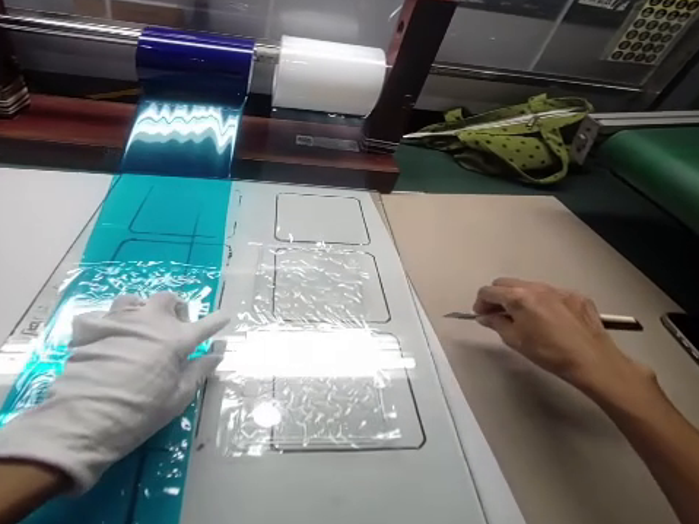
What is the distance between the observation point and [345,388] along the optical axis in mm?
414

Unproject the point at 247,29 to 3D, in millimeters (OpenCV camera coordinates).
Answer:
(-150, -445, 567)

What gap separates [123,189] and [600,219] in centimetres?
67.7

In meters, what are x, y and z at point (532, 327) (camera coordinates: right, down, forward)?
(0.136, 0.060, 0.378)

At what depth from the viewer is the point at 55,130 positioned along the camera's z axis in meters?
0.53

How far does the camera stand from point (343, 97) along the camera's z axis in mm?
515

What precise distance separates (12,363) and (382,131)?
0.49 metres

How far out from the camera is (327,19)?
2.025 ft

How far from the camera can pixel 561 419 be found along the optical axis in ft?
1.47

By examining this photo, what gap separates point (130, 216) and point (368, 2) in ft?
1.82

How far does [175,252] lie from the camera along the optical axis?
0.48 metres

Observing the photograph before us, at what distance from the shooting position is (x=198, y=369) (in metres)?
0.36

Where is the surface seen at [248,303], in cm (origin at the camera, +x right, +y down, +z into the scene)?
(-9.6, 4.8, 45.1)

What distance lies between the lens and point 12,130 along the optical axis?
0.52m

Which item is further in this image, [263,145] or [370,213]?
[370,213]

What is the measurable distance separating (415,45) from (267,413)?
0.52m

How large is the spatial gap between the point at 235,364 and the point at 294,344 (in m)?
0.05

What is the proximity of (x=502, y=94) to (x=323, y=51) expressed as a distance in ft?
1.46

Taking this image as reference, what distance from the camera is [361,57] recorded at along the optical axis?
49.1 cm

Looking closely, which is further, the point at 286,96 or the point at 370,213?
the point at 370,213
